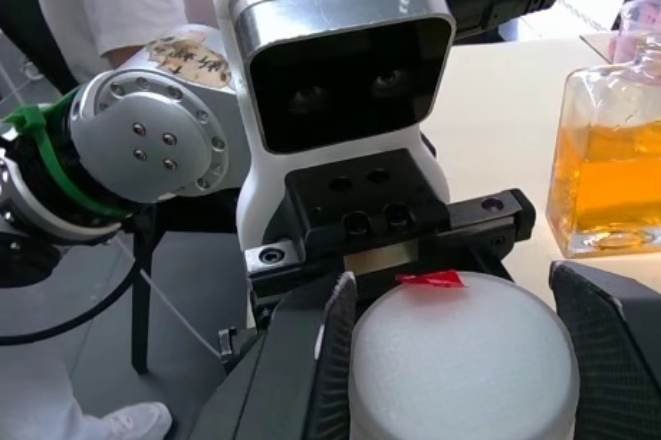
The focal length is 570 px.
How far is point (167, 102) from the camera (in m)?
0.22
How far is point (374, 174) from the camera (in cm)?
14.5
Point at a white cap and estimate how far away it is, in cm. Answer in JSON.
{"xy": [466, 378], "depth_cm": 8.6}
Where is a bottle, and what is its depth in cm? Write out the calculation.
Pixel: (645, 122)
Edge pixels: (626, 252), (660, 36)
Size in pixels = √((660 − 626)² + (252 − 36)²) = 219 px
Physical size ≈ 14.4 cm
Distance = focal length × physical size ÷ size in pixels = 570 × 14.4 ÷ 219 = 37.5 cm
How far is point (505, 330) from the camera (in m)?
0.09
